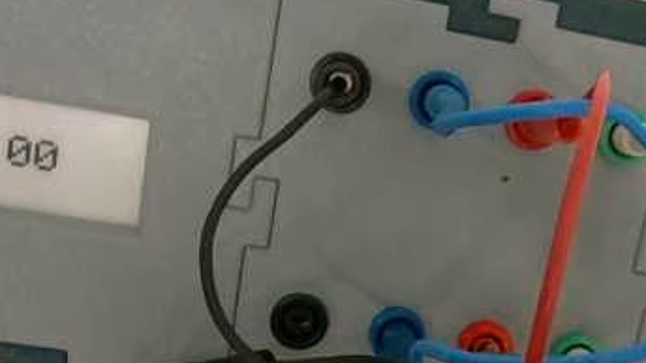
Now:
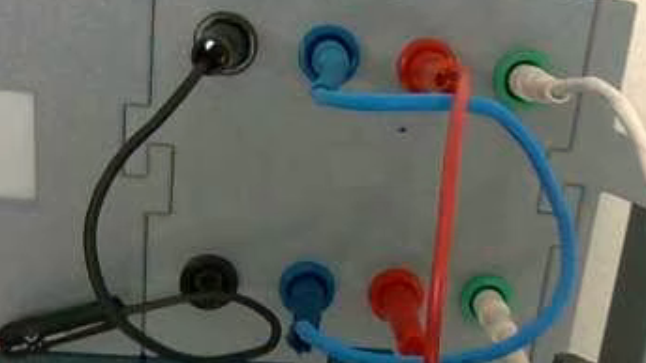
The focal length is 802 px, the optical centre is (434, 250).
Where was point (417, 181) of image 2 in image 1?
[515, 232]
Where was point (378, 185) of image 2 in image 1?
[476, 233]
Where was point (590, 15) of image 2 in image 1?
out of view
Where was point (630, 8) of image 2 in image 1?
out of view
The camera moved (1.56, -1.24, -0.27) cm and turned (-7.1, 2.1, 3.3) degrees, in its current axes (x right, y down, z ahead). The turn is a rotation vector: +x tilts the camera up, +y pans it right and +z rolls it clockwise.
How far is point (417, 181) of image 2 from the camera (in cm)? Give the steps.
In image 1: (515, 232)
Lens distortion: small
Without the rotation = (515, 232) rotated by (7.1, -2.1, -3.3) degrees = (482, 128)
Parallax in x = 482 - 417 = 65 px
Pixels from centre = 482 - 434 = 48 px
Depth = (focal length * move right - pixels from centre * move ahead) / parallax = (802 * 1.56 - 48 * (-0.27)) / 65 = (1251.12 - (-12.96)) / 65 = 1264.08 / 65 = 19.4 cm
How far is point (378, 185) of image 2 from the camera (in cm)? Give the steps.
In image 1: (476, 233)
Lens distortion: small
Without the rotation = (476, 233) rotated by (7.1, -2.1, -3.3) degrees = (443, 131)
Parallax in x = 443 - 378 = 65 px
Pixels from centre = 443 - 434 = 9 px
Depth = (focal length * move right - pixels from centre * move ahead) / parallax = (802 * 1.56 - 9 * (-0.27)) / 65 = (1251.12 - (-2.43)) / 65 = 1253.55 / 65 = 19.3 cm
